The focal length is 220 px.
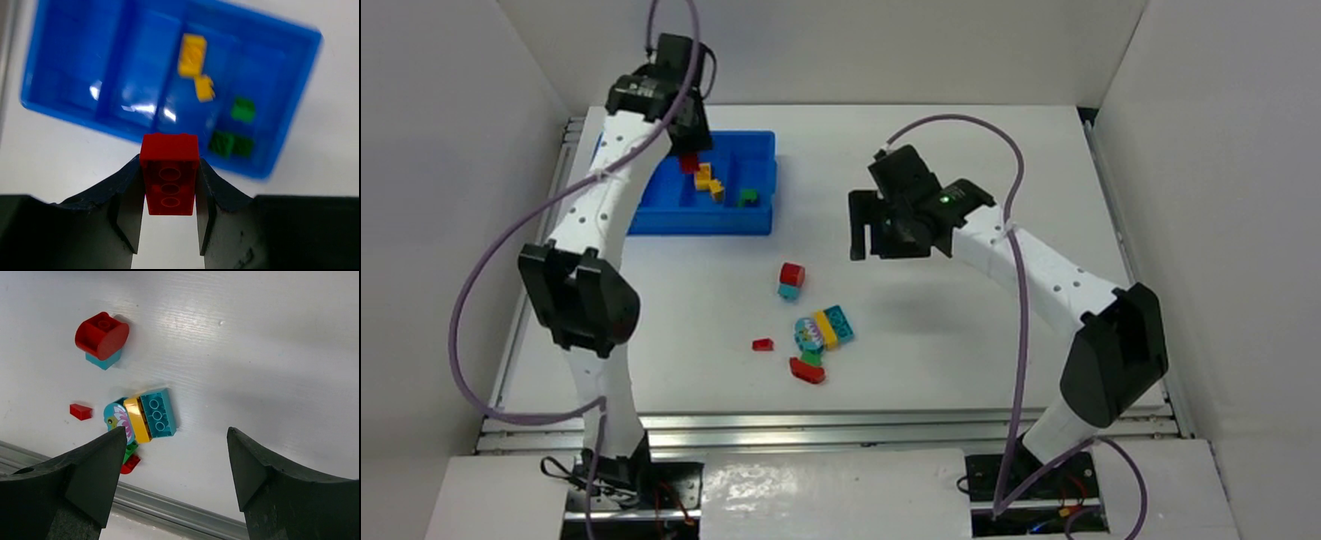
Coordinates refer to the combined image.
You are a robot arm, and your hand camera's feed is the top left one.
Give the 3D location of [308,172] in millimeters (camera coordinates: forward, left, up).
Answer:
(368, -218, -60)

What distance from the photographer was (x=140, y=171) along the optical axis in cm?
12.0

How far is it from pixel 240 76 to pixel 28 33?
34.8 cm

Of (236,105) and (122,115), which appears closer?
(236,105)

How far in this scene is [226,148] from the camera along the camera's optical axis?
329 millimetres

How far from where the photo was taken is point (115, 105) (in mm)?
359

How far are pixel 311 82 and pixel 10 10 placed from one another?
0.50m

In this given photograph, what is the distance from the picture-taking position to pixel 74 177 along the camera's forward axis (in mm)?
388

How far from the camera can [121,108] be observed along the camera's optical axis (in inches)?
14.16

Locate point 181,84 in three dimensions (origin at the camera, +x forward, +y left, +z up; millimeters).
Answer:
(351, -3, 83)

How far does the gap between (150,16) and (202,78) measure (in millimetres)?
125

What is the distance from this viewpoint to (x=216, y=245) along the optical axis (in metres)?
0.06

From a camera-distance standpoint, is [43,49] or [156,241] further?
[156,241]

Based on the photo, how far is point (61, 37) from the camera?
0.33 meters

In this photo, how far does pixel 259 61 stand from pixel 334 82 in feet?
0.41

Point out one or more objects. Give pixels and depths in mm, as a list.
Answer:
- red brick (169, 146): 124 mm

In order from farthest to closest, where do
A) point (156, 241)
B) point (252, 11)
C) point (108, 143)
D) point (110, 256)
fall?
point (156, 241)
point (108, 143)
point (252, 11)
point (110, 256)

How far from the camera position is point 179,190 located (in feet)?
0.45
